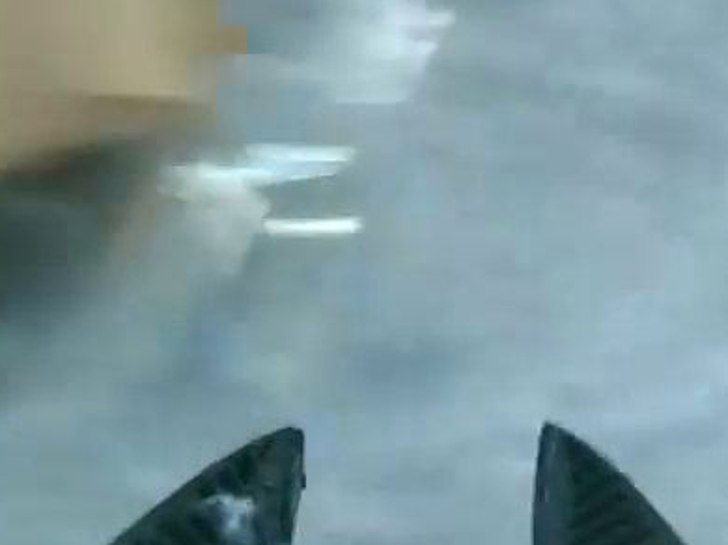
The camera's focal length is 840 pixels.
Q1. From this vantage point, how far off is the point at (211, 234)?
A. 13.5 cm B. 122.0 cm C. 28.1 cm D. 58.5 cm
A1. A

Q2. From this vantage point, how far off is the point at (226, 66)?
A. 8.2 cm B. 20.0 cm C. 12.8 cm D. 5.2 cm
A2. C

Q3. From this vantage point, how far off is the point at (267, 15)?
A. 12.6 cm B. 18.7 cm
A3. A

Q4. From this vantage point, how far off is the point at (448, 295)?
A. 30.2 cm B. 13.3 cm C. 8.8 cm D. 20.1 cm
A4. B

